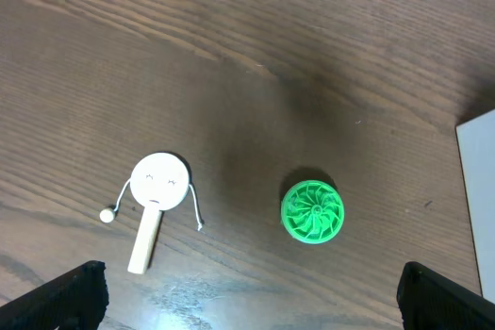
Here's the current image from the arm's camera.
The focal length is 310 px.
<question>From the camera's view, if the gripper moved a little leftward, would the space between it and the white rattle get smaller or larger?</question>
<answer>smaller</answer>
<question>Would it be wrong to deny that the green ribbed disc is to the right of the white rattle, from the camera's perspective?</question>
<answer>yes</answer>
